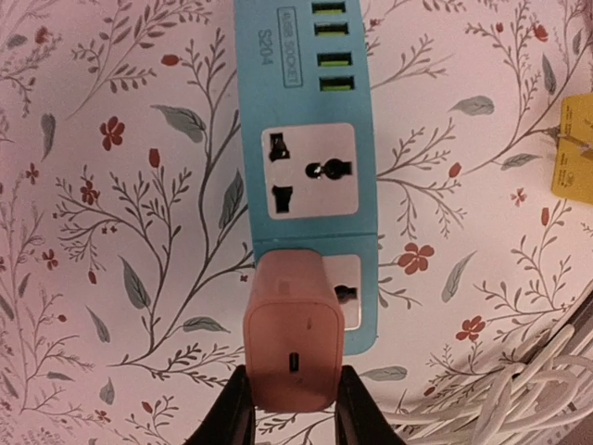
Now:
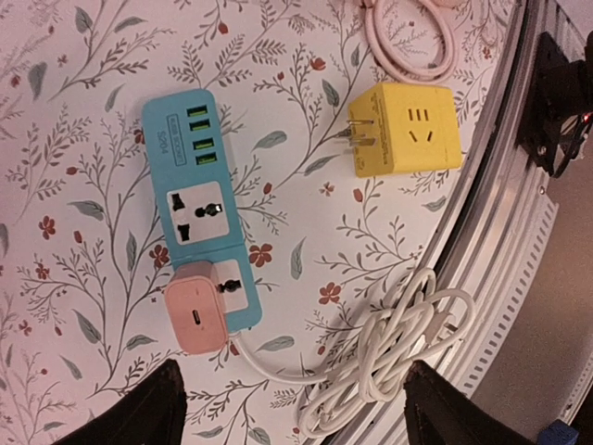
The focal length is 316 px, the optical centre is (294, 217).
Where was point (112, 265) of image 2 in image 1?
[196, 213]
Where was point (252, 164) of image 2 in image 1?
[445, 129]
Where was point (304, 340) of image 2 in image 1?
[417, 376]
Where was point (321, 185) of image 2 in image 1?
[514, 189]
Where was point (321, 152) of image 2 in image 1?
[524, 146]
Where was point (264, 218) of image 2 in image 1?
[438, 210]
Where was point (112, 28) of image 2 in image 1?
out of view
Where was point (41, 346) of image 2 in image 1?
[65, 288]
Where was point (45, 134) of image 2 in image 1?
[144, 4]
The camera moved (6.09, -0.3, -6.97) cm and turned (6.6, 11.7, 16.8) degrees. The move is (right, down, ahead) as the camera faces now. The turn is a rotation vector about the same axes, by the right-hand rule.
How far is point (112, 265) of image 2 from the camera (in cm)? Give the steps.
Match in image 1: (196, 213)
Lens distortion: too large to triangulate
Depth by eye ≈ 20.5 cm
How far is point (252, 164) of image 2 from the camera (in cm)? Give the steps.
Match in image 1: (445, 129)
Lens distortion: too large to triangulate
Depth by eye ≈ 22.3 cm
